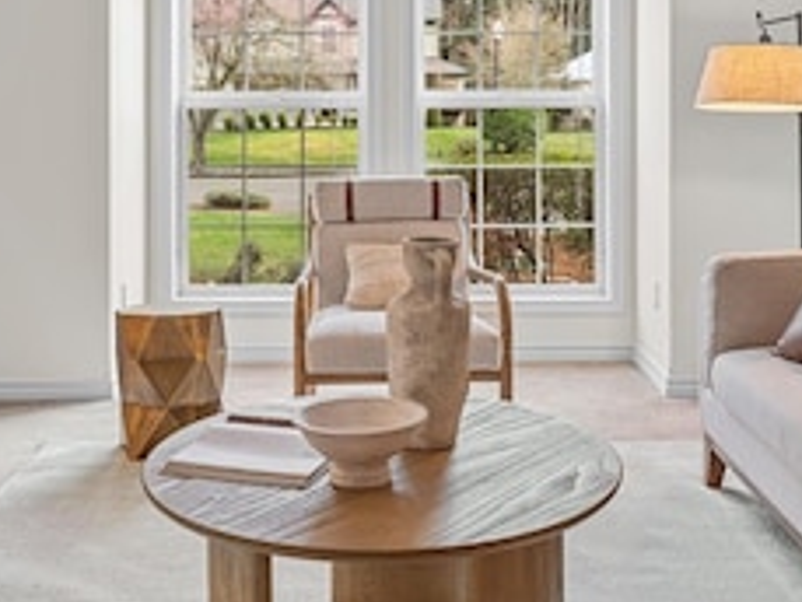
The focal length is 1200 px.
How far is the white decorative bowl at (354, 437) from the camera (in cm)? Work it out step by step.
Edges: (296, 421), (427, 421)
Real size ≈ 23.5 cm
Size in pixels = 427 − 296 = 131 px
Distance from the camera = focal length × real size ÷ size in pixels = 1200 × 23.5 ÷ 131 = 215.3 cm
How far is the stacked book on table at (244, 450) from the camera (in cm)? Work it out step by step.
Edges: (166, 455), (327, 471)
Real size ≈ 31.3 cm
Size in pixels = √((327 − 166)² + (471 − 455)²) = 162 px
Distance from the camera = focal length × real size ÷ size in pixels = 1200 × 31.3 ÷ 162 = 231.9 cm
